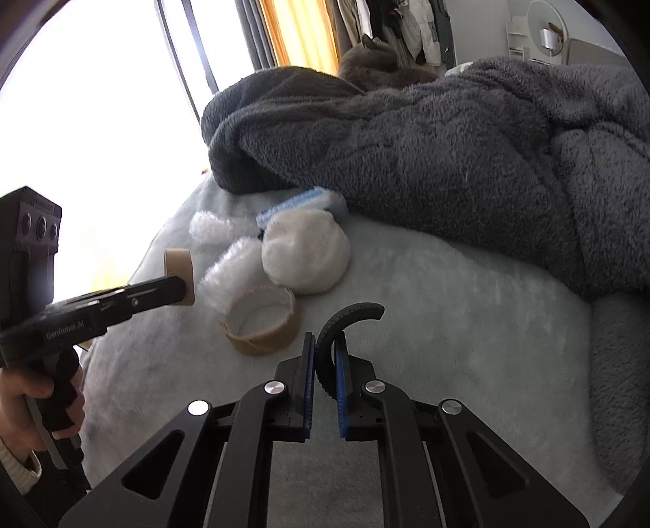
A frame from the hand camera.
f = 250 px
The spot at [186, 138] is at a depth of 1654 mm.
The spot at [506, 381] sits 107 mm from the camera.
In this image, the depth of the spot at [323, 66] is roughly 1338 mm.
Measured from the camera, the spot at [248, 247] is 196 mm away.
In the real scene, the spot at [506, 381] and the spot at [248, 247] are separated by 208 mm, point to point.
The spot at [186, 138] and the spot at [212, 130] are 1891 mm apart.
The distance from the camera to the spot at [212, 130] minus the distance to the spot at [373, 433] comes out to 267 mm.
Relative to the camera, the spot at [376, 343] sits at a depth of 144 mm.
